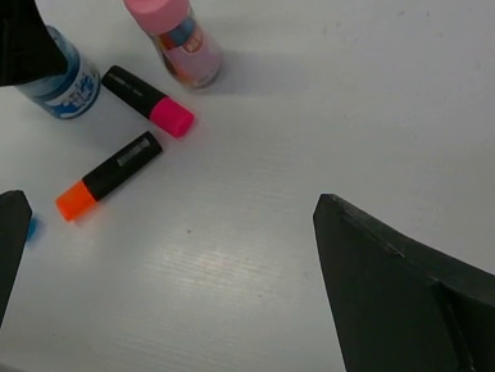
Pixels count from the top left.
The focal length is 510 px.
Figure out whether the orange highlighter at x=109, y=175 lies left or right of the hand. Left
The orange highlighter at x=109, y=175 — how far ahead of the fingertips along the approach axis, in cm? About 17.6 cm
